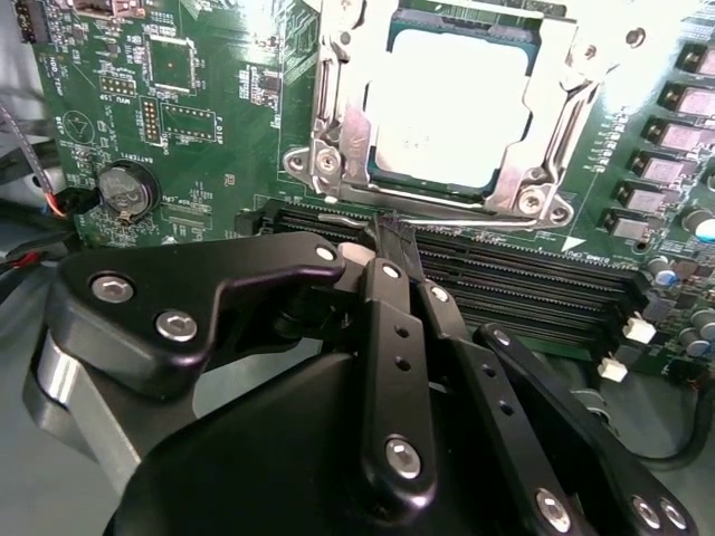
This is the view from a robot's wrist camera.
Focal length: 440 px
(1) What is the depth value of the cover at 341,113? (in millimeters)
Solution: 141mm
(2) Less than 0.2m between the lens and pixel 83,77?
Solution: yes
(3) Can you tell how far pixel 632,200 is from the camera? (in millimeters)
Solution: 140mm
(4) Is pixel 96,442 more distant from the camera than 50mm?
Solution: yes
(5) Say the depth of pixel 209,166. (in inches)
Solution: 6.5in
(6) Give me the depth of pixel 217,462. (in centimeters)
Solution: 6.0cm
